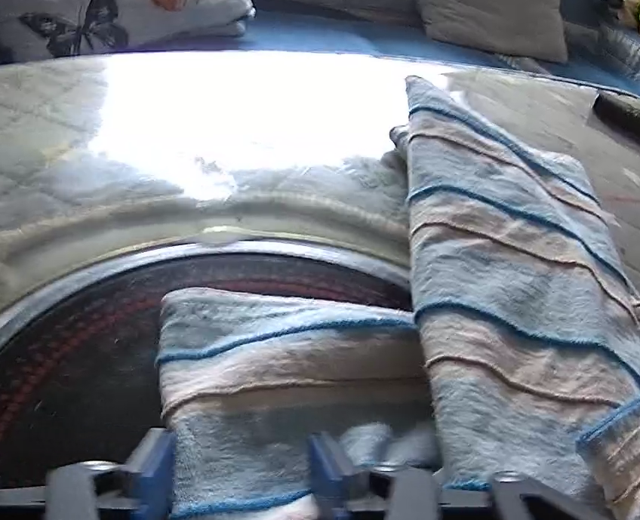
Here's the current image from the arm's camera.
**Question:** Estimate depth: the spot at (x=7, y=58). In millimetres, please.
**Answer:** The camera is 1028 mm from the spot at (x=7, y=58).

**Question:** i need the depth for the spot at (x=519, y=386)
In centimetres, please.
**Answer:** 16.4 cm or so.

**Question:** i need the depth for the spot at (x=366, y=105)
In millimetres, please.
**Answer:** Close to 370 mm.

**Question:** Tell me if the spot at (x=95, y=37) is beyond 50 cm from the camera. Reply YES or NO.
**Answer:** YES

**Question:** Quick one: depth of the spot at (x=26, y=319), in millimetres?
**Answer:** 187 mm.

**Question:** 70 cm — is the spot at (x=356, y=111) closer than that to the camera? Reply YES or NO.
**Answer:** YES

